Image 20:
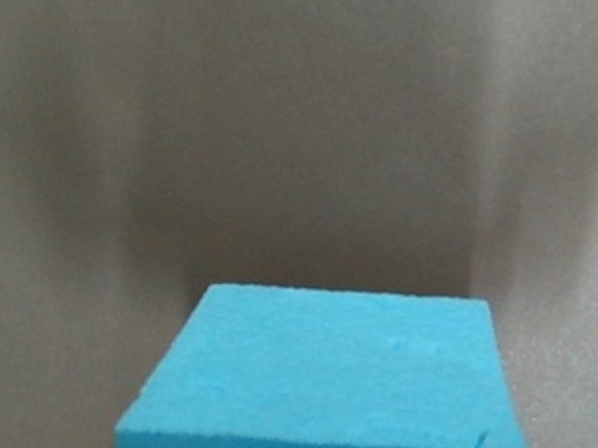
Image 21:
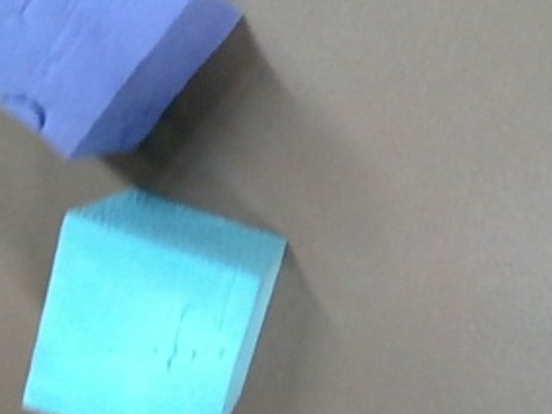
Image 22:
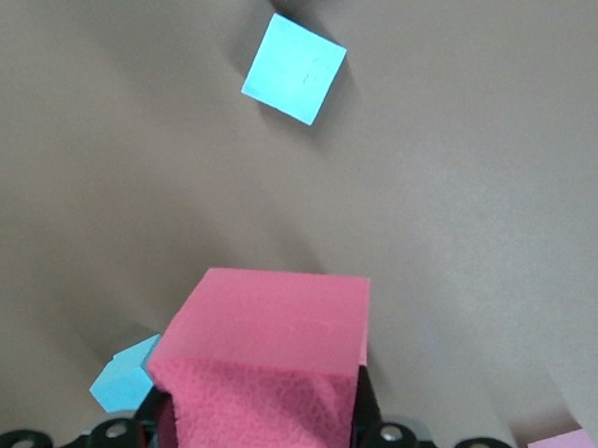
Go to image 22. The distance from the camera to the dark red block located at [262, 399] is 0.129 m.
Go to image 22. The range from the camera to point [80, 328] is 0.509 m.
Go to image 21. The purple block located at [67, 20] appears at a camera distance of 0.209 m.
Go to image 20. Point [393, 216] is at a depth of 0.178 m.
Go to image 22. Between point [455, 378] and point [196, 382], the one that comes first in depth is point [196, 382].
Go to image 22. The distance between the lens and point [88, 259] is 0.483 m.
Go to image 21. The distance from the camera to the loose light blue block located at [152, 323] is 0.216 m.
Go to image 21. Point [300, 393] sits 0.274 m from the camera.
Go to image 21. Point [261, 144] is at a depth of 0.264 m.
